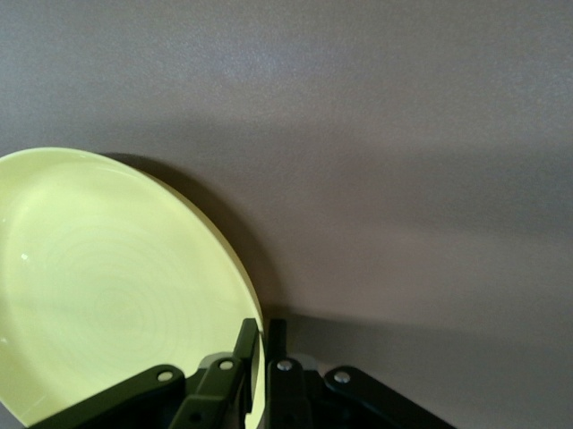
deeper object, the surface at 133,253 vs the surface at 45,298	the surface at 45,298
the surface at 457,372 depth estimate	148 mm
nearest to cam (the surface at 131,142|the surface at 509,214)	the surface at 509,214
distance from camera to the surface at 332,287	151 mm
